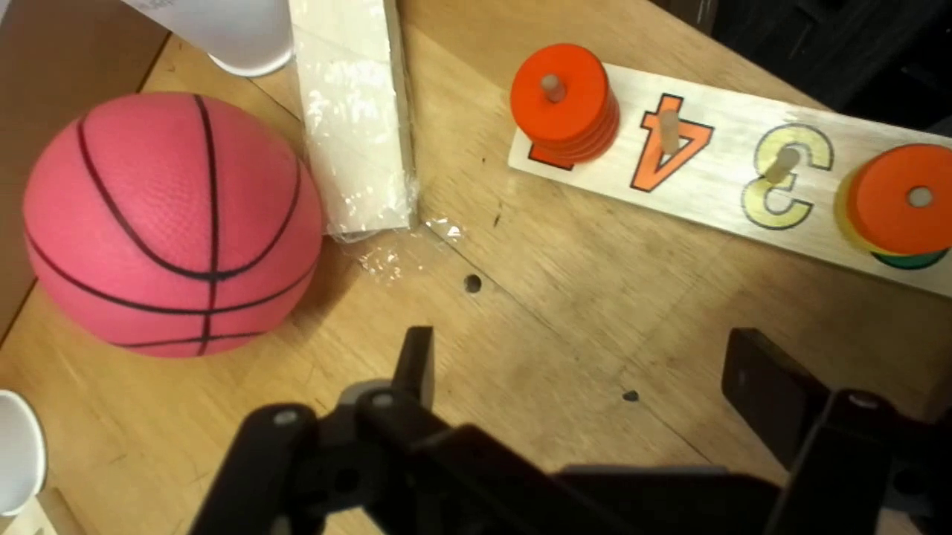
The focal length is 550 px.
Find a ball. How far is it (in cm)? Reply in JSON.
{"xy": [174, 224], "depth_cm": 19.9}
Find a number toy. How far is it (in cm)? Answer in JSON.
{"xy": [721, 178], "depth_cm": 21.9}
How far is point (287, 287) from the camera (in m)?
0.242
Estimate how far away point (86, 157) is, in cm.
19.5
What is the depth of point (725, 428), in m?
0.231
